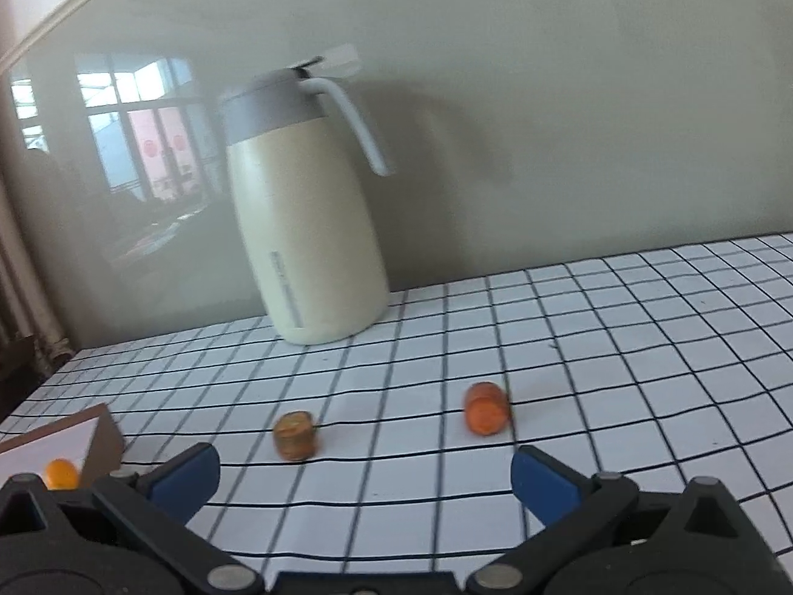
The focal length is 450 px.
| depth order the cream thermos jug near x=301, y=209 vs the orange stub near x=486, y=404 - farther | The cream thermos jug. |
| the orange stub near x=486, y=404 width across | 3 cm. |
